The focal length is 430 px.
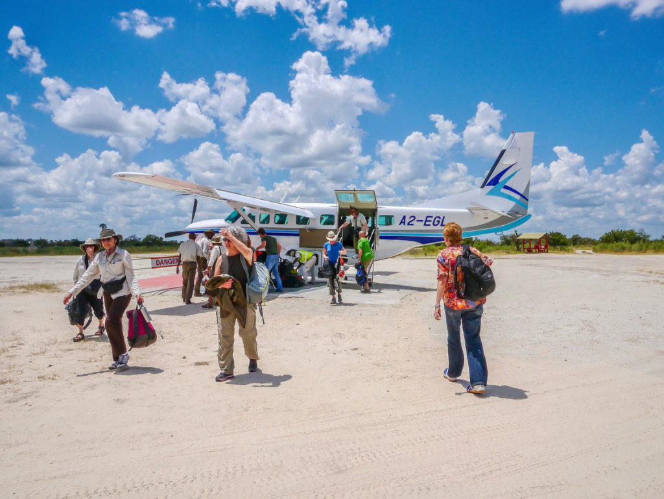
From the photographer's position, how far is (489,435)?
11.9 feet

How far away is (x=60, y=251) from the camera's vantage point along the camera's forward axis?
47.8 meters

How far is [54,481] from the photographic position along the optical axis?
298 centimetres

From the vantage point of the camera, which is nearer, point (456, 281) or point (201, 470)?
point (201, 470)

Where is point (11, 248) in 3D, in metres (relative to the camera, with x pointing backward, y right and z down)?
(-51.75, -38.90, -0.16)

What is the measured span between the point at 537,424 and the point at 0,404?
5.23 m

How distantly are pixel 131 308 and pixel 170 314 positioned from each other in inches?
59.5

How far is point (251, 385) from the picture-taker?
4.98 m

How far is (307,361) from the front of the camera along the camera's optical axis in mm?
5922

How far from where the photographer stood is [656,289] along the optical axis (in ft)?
40.3

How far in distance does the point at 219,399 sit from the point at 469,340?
2755mm

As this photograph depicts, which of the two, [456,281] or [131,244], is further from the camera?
[131,244]

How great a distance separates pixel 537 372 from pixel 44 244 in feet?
226

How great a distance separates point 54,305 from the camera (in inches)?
403

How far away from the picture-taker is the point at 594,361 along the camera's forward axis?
19.0 feet

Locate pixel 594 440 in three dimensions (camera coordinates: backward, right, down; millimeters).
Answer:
(-3500, 2157, 1569)

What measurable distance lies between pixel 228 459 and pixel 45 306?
917 cm

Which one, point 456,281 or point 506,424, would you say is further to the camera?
point 456,281

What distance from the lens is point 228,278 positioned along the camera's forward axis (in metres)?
4.95

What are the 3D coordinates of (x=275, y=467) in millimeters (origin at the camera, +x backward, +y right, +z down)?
(-3158, -415, 1613)

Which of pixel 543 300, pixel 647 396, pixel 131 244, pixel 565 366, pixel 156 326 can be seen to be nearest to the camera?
pixel 647 396

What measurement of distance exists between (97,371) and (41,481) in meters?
2.70

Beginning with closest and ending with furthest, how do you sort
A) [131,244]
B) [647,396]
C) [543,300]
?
[647,396] < [543,300] < [131,244]
